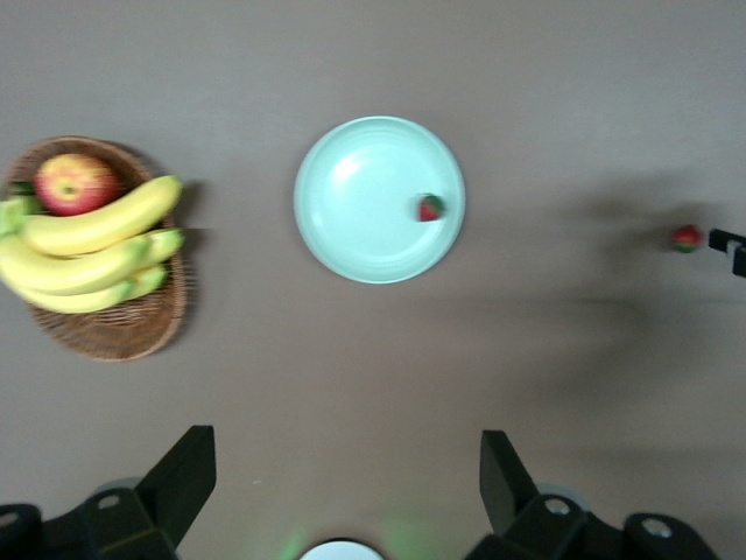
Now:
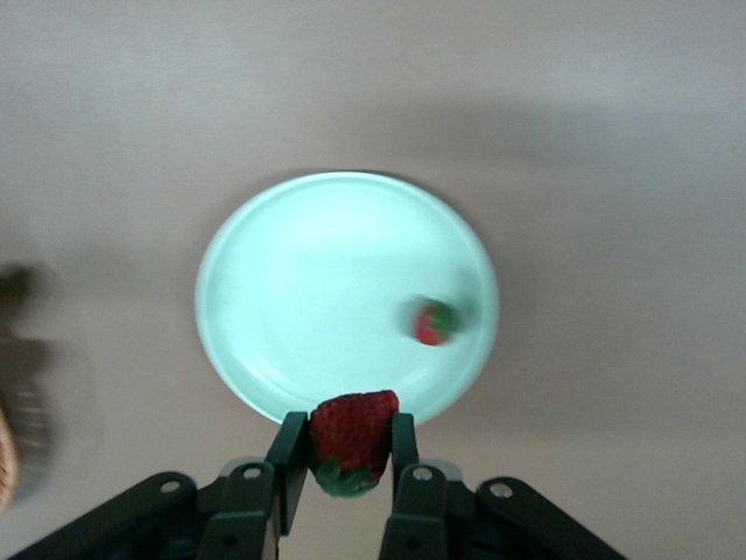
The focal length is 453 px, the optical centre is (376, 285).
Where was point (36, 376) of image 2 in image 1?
[193, 253]
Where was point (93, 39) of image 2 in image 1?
[253, 58]
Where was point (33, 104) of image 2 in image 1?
[218, 91]
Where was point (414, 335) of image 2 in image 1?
[417, 215]
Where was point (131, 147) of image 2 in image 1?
[265, 112]
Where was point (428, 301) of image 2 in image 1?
[426, 195]
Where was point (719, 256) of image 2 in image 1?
[597, 169]
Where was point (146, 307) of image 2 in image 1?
[263, 206]
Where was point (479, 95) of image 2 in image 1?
[448, 80]
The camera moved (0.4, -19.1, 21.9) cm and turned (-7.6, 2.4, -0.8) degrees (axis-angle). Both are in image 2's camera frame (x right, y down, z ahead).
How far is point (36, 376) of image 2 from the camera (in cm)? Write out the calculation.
Match in image 1: (193, 253)
Lens distortion: small
Corrected for the turn = (193, 253) rotated by (7.6, -2.4, 0.8) degrees = (168, 188)
Shift in y = 188 - 376 = -188 px
Pixels from centre = 188 - 285 = -97 px
Depth = (focal length * move down - pixels from centre * move ahead) / shift = (453 * (-19.1) - (-97) * 21.9) / (-188) = (-8652.3 - (-2124.3)) / (-188) = -6528 / (-188) = 34.7 cm
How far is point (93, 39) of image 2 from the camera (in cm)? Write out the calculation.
Match in image 1: (253, 58)
Lens distortion: small
Corrected for the turn = (253, 58) rotated by (7.6, -2.4, 0.8) degrees = (225, -29)
Shift in x = 225 - 93 = 132 px
Pixels from centre = 225 - 376 = -151 px
Depth = (focal length * move right - pixels from centre * move ahead) / shift = (453 * 0.4 - (-151) * 21.9) / 132 = (181.2 - (-3306.9)) / 132 = 3488.1 / 132 = 26.4 cm
